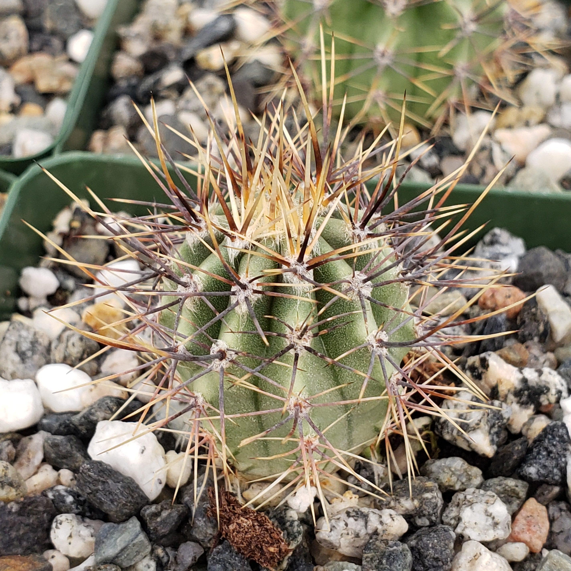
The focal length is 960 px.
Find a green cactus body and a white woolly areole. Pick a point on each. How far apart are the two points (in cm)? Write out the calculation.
Green cactus body: pixel (310, 365), depth: about 12.7 cm
White woolly areole: pixel (244, 296), depth: about 12.3 cm
Gap across the image: about 1.2 cm
Depth gap = 12.7 - 12.3 = 0.4 cm
Total distance = sqrt(gap across the image^2 + depth gap^2) = sqrt(1.2^2 + 0.4^2) = 1.3 cm
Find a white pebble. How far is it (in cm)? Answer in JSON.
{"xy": [358, 529], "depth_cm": 14.1}
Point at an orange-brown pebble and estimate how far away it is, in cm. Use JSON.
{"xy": [531, 526], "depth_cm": 14.4}
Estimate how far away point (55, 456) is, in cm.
15.4
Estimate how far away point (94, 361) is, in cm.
17.0
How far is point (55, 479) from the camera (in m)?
0.154
